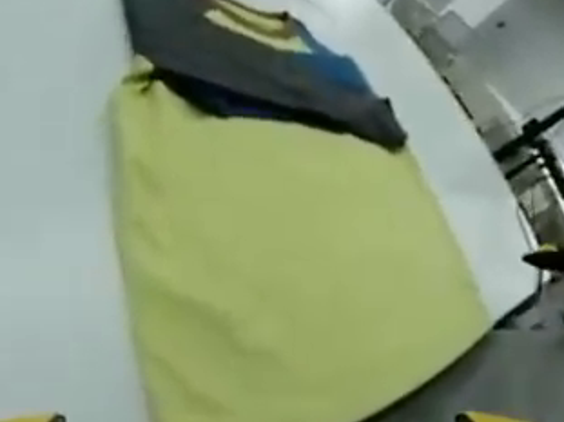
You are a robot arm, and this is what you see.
The garment at 271,267 is how far from the camera? (Unit: mm) Answer: That's 227 mm.
depth from camera for the spot at pixel 495,346
(Unit: mm) Answer: The camera is 363 mm from the spot at pixel 495,346.
Checking: how far is the spot at pixel 401,37 from my camera right now? (Unit: mm) Answer: 919 mm.
Tell me how far into the scene the spot at pixel 145,211 sits, measured from the camera. (Unit: mm) Answer: 194 mm.
Can you tell how far the spot at pixel 383,91 is from the camera? (Unit: mm) Answer: Approximately 538 mm.
If you measured from the camera, would the spot at pixel 301,375 or the spot at pixel 423,308 be closer? Answer: Should be the spot at pixel 301,375.
Compute the norm of the vector from the garment at 271,267 to the spot at pixel 430,205. (Unit: mm) Answer: I get 264 mm.
